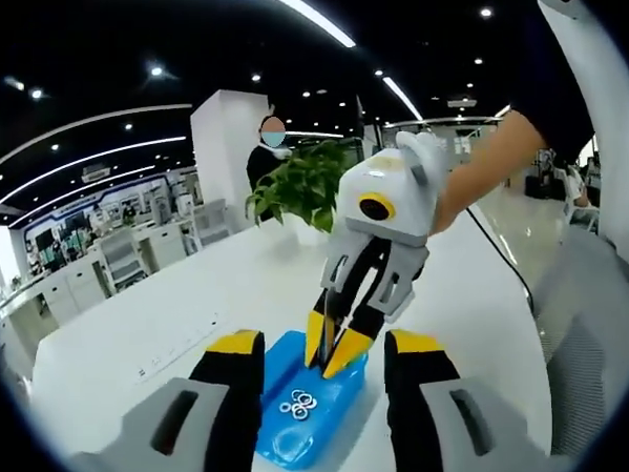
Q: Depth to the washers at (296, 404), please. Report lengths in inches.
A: Approximately 8.4 inches.
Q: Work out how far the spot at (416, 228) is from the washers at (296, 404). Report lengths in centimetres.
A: Approximately 24.2 centimetres.
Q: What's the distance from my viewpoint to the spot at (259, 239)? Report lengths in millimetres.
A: Approximately 978 millimetres.
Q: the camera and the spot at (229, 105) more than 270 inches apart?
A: No.
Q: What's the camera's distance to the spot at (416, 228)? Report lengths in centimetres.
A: Approximately 14.8 centimetres.
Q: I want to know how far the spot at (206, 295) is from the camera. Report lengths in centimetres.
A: Approximately 53.1 centimetres.
